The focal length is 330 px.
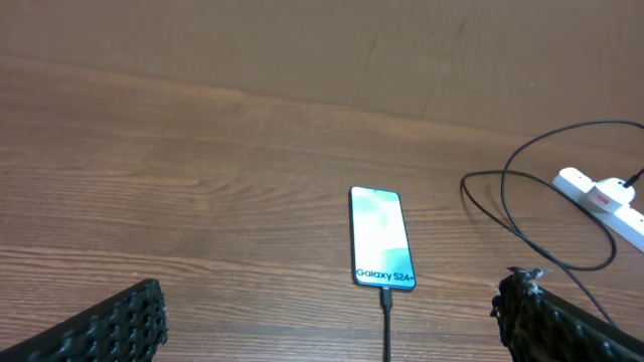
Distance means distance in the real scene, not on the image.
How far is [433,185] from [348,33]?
0.301m

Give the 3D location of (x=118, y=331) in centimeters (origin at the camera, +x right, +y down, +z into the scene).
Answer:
(-4.6, 3.3, 7.2)

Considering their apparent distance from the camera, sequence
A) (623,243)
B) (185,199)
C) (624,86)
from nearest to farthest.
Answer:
1. (185,199)
2. (623,243)
3. (624,86)

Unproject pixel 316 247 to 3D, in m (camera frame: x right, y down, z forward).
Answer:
(-0.008, 0.082, 0.403)

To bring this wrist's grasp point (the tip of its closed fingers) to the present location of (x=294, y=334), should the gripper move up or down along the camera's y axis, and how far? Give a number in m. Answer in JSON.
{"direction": "down", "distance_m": 0.118}

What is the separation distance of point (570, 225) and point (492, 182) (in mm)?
135

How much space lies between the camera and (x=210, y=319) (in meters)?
0.319

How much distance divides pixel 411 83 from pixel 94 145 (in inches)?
21.51

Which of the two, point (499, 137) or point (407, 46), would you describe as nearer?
point (407, 46)

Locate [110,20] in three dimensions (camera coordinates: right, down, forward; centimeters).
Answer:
(-35.4, -26.8, 53.9)

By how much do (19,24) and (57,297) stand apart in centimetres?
50.3

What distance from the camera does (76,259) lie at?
1.097 ft

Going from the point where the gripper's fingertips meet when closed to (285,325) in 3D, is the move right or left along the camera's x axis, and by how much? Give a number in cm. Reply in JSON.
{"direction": "left", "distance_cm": 3.7}

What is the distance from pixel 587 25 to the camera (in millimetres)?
579

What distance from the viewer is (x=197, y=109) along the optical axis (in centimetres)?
55.9

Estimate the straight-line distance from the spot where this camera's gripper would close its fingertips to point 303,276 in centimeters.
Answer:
28.8

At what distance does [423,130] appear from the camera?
2.151 feet

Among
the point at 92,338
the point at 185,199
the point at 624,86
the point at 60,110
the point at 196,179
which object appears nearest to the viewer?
the point at 92,338

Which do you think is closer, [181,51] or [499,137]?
[181,51]

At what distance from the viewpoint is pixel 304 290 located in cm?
36.1

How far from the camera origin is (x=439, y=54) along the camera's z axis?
23.79 inches

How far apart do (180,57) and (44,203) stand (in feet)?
1.095

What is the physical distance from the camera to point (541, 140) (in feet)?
2.378

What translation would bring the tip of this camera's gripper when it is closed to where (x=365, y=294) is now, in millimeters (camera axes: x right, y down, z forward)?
(50, 94, 276)

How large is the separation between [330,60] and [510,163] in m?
0.397

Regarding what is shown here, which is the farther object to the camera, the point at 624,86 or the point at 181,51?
the point at 624,86

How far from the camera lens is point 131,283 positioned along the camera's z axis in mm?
328
